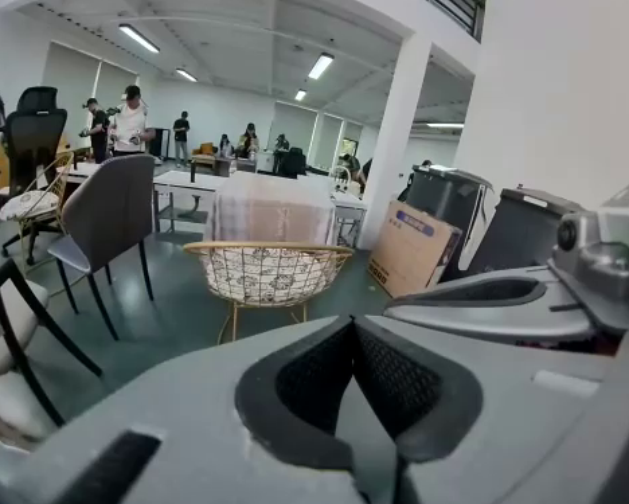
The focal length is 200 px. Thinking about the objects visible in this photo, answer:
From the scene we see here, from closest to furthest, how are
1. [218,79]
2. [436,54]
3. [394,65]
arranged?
[436,54]
[394,65]
[218,79]

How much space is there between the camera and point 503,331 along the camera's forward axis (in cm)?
5.6

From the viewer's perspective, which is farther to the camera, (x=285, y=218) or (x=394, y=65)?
(x=394, y=65)

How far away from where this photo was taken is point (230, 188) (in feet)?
3.29

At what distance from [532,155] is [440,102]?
3.06 metres

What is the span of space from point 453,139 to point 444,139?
1.017 ft

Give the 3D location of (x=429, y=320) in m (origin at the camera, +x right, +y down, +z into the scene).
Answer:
(0.050, 0.033, 0.082)

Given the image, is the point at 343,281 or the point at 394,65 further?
the point at 394,65

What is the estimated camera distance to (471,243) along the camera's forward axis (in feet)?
4.67

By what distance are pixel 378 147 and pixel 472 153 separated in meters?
1.07

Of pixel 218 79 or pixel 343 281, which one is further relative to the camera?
pixel 218 79

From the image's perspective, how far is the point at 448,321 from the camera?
7.5cm

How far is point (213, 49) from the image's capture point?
257.1 cm

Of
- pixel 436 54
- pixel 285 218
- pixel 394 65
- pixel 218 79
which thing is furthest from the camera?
pixel 218 79

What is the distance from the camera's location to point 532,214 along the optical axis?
26.44 inches

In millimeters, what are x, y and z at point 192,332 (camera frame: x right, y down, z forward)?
(-627, 423, 990)

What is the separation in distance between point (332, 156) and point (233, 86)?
135.54 inches

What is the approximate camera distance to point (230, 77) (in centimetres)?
399.5

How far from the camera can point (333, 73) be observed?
3.10 m

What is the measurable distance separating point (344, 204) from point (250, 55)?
3.60 metres

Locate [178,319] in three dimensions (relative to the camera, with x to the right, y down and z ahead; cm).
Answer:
(-73.9, 37.7, 103.2)

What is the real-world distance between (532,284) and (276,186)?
129.9cm

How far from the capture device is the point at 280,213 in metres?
1.01
